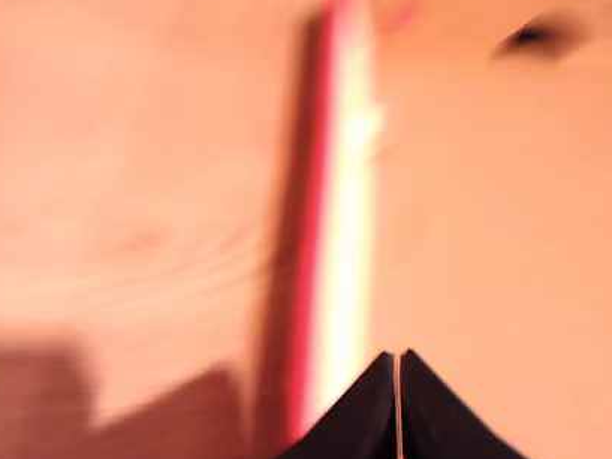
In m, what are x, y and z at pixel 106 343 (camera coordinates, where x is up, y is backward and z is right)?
(-0.039, -0.242, -0.068)

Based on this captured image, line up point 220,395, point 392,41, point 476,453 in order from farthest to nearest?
point 392,41 > point 220,395 > point 476,453

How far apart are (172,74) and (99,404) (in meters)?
0.144

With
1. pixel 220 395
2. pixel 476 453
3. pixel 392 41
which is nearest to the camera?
pixel 476 453

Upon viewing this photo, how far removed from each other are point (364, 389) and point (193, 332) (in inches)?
5.97

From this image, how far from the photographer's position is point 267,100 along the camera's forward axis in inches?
12.46

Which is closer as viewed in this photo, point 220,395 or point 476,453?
point 476,453

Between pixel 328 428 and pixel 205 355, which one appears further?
pixel 205 355

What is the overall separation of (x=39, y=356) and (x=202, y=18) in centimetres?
17.1

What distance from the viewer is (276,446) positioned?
0.808ft

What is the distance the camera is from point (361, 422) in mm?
100

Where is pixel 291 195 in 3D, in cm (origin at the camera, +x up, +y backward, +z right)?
(1.5, -29.9, -0.6)

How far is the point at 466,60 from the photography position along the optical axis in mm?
374

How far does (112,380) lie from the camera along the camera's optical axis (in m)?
0.237

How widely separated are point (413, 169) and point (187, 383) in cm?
14.7

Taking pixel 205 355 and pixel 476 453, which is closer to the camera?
pixel 476 453

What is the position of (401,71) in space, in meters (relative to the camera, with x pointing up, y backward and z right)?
(0.084, -0.353, 0.050)

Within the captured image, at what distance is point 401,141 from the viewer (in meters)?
0.330

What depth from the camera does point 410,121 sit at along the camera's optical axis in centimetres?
33.8

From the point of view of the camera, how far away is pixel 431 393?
0.358ft

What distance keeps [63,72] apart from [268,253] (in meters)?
0.108

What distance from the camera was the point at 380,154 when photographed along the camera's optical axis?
0.322 metres

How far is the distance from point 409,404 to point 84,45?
0.236 meters
